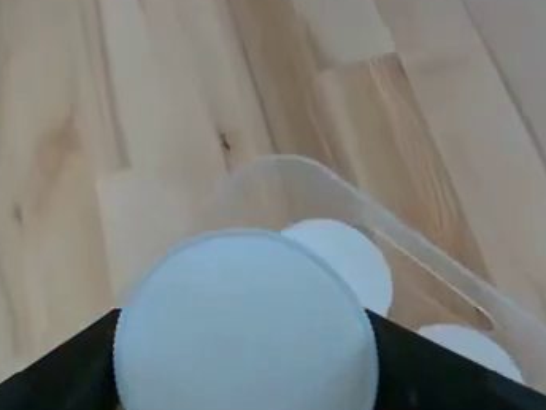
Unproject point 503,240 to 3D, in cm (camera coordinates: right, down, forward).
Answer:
(10.6, 1.7, 25.7)

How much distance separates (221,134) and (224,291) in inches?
7.82

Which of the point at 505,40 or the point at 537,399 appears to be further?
the point at 505,40

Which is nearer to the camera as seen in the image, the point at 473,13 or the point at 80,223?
the point at 80,223

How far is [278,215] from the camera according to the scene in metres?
0.262

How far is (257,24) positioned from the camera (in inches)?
12.07

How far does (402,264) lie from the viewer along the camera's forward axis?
0.252 metres

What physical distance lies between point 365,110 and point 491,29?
0.273ft

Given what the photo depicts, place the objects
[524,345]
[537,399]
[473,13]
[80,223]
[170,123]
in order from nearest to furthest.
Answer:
[537,399], [524,345], [80,223], [170,123], [473,13]

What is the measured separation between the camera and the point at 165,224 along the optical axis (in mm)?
260

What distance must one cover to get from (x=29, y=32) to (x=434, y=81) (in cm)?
23.9

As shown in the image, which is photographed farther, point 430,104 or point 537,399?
point 430,104

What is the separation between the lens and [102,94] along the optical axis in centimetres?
29.0

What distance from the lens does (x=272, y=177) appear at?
0.270 m

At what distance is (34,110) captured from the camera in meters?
0.287

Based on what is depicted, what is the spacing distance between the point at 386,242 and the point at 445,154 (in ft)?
0.183

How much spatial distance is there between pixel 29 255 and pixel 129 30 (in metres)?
0.147

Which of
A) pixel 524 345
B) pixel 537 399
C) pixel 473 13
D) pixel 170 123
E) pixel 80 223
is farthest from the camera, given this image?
pixel 473 13

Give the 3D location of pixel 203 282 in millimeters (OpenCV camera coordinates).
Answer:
(-12, 14, 89)

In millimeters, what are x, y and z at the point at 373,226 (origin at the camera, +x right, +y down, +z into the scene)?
(48, 11, 260)

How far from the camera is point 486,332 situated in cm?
24.1

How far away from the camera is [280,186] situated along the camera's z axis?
0.268 metres

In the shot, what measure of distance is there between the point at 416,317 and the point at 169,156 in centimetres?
14.7
